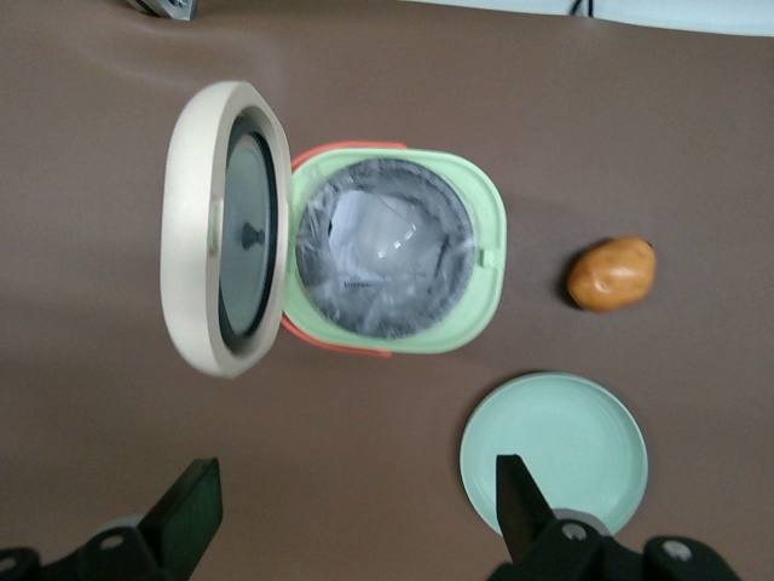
Along where the gripper points, the separation between its tips and the dark inner pot @ (381, 260) is 20.8 centimeters.
In the wrist camera image, pointing straight at the dark inner pot @ (381, 260) requires the gripper to move up.
